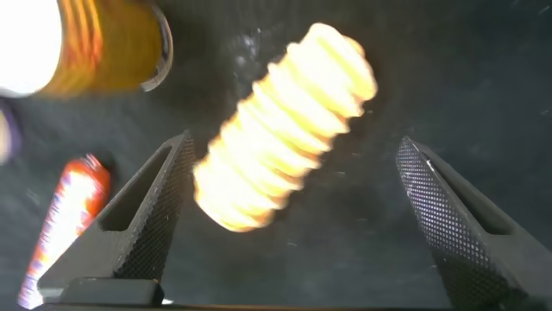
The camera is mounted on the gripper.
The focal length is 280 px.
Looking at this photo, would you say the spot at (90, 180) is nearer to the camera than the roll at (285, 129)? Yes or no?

no

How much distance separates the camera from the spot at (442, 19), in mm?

~164 millimeters

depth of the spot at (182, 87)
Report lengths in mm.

~200 millimeters

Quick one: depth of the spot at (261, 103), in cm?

~16.6 centimeters

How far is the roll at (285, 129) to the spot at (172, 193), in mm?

~79 millimeters

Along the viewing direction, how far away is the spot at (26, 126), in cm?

~23.1 centimeters

